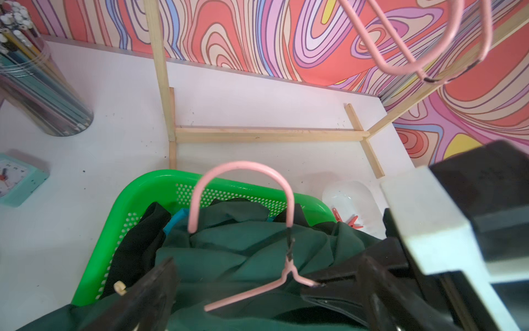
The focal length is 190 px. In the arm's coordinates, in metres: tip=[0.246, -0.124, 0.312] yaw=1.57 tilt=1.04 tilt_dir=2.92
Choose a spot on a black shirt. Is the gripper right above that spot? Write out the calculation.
Black shirt: pixel (137, 243)
Going straight down, the gripper lands at: (219, 273)
Offset right in the picture: about -0.113 m
Offset up in the picture: about 0.036 m
Picture right, in the arm's axes = (cos(yaw), sin(yaw)) = (cos(1.57), sin(1.57)) = (0.001, 1.000)
Picture up, in the arm's axes = (-sin(yaw), cos(yaw)) = (-1.000, 0.001)
Move = offset right * picture right + offset up * picture up = -0.113 * (0.001, 1.000) + 0.036 * (-1.000, 0.001) = (-0.036, -0.113) m
Goal = tip + move = (0.246, -0.124) + (-0.036, -0.113) = (0.210, -0.237) m
Length of the move = sqrt((-0.036)^2 + (-0.113)^2) = 0.119 m
Lined up (within 0.02 m)? 0.119 >= 0.02, so no
